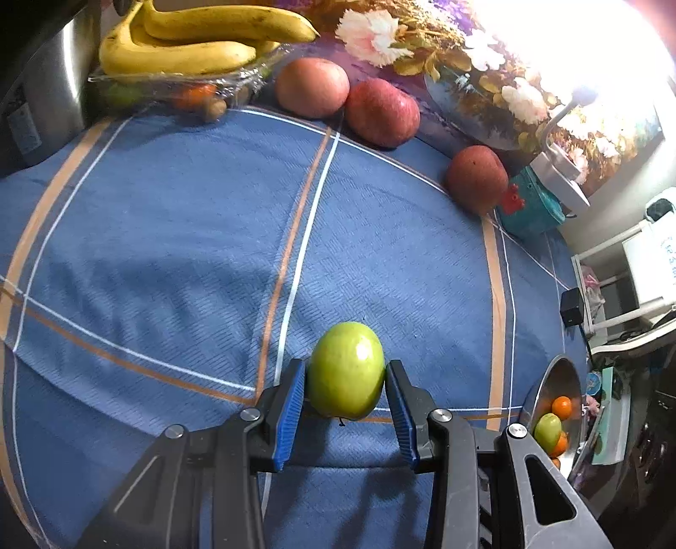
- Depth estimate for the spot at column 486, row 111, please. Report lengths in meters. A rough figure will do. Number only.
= 0.22
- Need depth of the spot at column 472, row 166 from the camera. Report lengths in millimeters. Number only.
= 223
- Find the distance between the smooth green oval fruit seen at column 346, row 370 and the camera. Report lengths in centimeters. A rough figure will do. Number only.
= 11
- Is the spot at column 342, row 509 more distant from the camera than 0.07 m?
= yep
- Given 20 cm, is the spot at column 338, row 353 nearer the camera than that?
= yep
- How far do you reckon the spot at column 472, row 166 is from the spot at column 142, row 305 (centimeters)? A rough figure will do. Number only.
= 31
